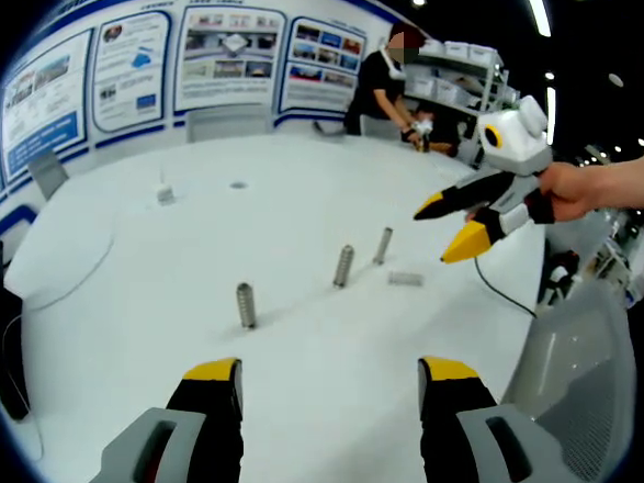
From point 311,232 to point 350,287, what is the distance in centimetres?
12.7

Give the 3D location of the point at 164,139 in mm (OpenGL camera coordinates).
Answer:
(-1367, 896, -1543)

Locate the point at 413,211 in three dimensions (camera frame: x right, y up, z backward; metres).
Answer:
(0.212, 0.072, -0.514)

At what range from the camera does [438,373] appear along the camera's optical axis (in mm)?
80

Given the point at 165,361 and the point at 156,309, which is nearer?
the point at 165,361

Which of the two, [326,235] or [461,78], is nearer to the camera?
[326,235]

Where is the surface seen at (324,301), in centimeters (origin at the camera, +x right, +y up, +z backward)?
(0.2, -6.9, -26.5)

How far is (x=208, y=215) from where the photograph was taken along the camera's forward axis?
381 millimetres

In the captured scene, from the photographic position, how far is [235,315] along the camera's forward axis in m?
0.23

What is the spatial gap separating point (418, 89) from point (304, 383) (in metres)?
2.96

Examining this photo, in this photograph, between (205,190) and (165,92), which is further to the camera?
(165,92)

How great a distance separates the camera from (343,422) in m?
0.15

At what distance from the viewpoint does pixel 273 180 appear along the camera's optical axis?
1.772ft

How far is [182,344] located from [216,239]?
0.18 meters

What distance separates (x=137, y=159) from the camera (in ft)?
2.11

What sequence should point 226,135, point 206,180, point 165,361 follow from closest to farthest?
point 165,361 < point 206,180 < point 226,135

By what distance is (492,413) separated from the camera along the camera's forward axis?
1.77 inches

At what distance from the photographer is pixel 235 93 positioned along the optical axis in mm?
1696

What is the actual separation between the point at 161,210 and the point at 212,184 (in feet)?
0.47

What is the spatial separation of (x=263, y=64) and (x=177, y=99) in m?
0.84

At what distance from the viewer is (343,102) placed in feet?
7.86

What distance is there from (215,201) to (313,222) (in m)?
0.20

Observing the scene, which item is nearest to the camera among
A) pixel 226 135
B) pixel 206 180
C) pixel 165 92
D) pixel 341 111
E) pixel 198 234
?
pixel 198 234
